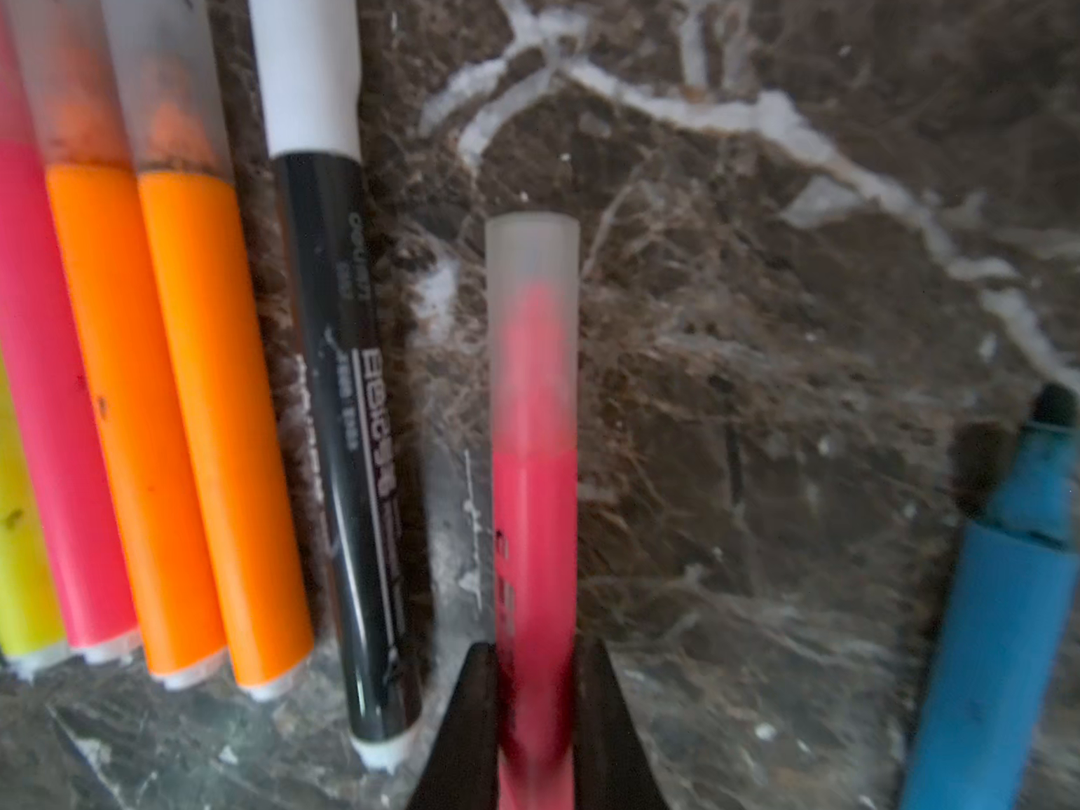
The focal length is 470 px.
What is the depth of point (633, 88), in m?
0.087
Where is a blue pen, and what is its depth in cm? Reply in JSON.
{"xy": [1001, 621], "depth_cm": 8.7}
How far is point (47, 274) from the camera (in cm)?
8.9
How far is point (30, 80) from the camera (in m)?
0.083
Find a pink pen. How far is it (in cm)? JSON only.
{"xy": [533, 505], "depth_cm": 8.0}
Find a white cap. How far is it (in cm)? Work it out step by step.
Position in the image: (305, 60)
Endpoints: (258, 74), (360, 67)
Apparent size = sqrt((360 - 258)^2 + (74 - 67)^2) = 102 px
Real size: about 1.7 cm
Depth = focal length * real size / apparent size = 470 * 1.7 / 102 = 7.8 cm
